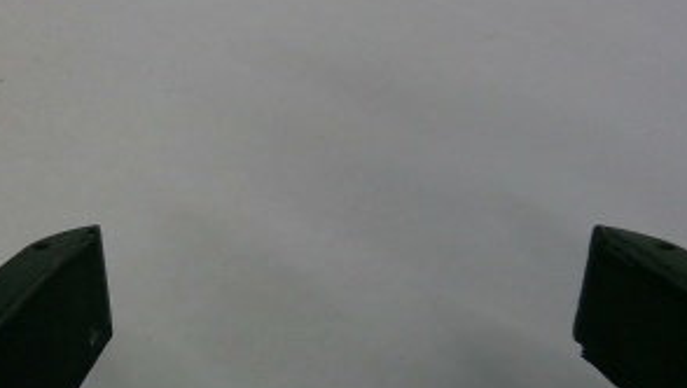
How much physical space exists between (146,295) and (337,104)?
0.256ft

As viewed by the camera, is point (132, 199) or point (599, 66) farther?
point (599, 66)

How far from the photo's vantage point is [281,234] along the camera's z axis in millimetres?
131

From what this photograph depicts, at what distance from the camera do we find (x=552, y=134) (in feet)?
0.513

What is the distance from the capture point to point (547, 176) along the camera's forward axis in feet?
0.488

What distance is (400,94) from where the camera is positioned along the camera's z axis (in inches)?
6.25

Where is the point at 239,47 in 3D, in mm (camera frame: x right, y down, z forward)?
(-34, -47, 163)

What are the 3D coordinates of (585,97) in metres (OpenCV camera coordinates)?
(0.074, -0.030, 0.165)

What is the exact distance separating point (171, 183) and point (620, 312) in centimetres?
10.7

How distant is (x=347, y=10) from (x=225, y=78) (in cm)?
5.0

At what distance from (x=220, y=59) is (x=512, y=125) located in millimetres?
92

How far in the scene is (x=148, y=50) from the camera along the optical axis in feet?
0.521

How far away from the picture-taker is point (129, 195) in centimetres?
13.3

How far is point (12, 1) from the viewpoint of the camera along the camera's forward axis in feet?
0.541

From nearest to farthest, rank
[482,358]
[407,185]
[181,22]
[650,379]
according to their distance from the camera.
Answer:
[650,379] → [482,358] → [407,185] → [181,22]

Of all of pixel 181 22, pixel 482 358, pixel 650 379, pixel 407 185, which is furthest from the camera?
pixel 181 22

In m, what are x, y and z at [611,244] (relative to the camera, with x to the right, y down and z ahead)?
(0.042, 0.008, 0.083)

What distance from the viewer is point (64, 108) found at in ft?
0.475

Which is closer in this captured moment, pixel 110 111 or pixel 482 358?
pixel 482 358

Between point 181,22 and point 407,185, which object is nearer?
point 407,185

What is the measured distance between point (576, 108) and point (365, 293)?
0.296ft

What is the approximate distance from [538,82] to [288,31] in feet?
0.267

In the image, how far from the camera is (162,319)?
0.385 ft
